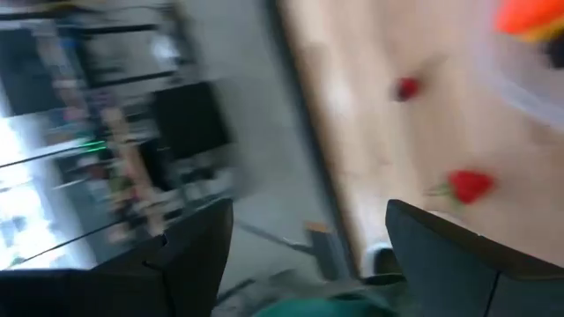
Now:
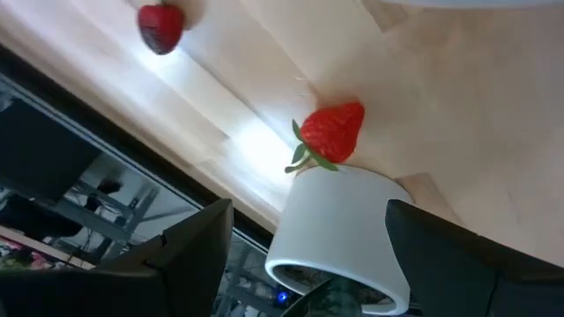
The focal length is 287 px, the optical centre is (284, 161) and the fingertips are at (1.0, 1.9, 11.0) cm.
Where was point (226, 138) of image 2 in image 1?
[389, 164]
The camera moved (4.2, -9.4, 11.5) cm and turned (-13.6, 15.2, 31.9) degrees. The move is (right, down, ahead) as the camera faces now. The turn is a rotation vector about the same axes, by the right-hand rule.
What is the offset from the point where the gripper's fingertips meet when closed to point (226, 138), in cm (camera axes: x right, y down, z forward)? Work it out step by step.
Match in image 1: (389, 164)
Lens distortion: small
Corrected for the turn = (389, 164) rotated by (13.6, -15.2, -31.9) degrees = (282, 64)
Shift in y = 64 − 138 = -74 px
Pixels from centre = 64 − 161 = -97 px
Depth = (focal length × move down − pixels from centre × move ahead) / shift = (287 × (-9.4) − (-97) × 11.5) / (-74) = (-2697.8 − (-1115.5)) / (-74) = -1582.3 / (-74) = 21.4 cm
Right of the camera = (x − centre x) × depth / focal length = (226 − 284) × 21.4 / 287 = -4.3 cm
Down from the camera = (y − centre y) × depth / focal length = (138 − 161) × 21.4 / 287 = -1.7 cm
Offset = (right, down, depth) − fingertips = (-4.3, -1.7, 21.4) − (1.0, 1.9, 11.0) = (-5.3, -3.6, 10.4) cm
Would closing now pinch that exact spot? no
